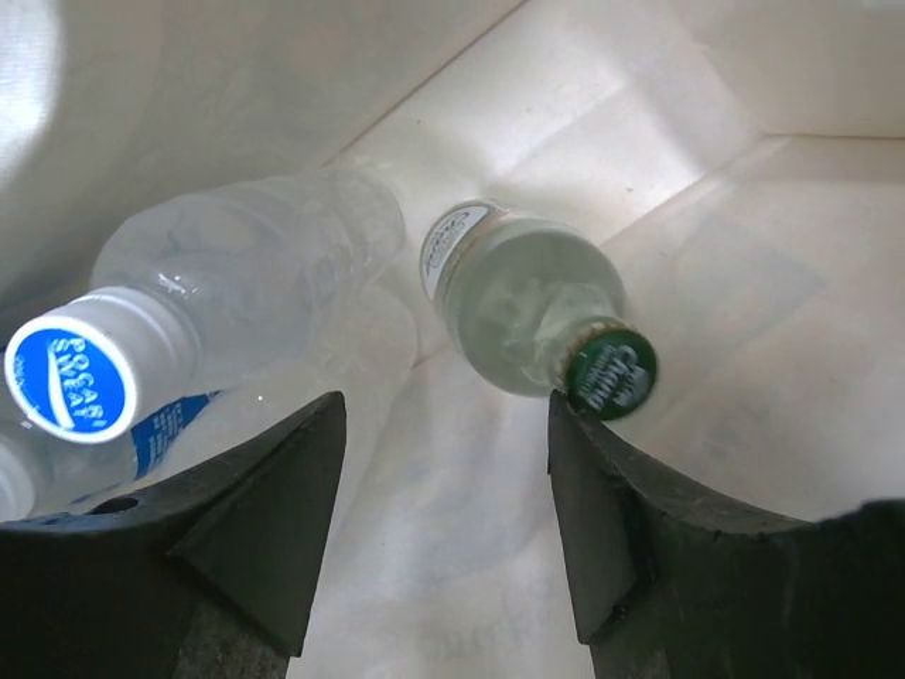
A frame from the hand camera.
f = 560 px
**Question:** From the camera's view, the space between the green cap at pixel 611,374 and the blue-and-white cap at pixel 95,364 lies on which side of the green cap at pixel 611,374, right or left?
**Answer:** left

**Question:** If a laser pointer held at the green cap at pixel 611,374 put its dot on the blue-and-white cap at pixel 95,364, in which direction across the image was it shining, right or left?
**Answer:** left

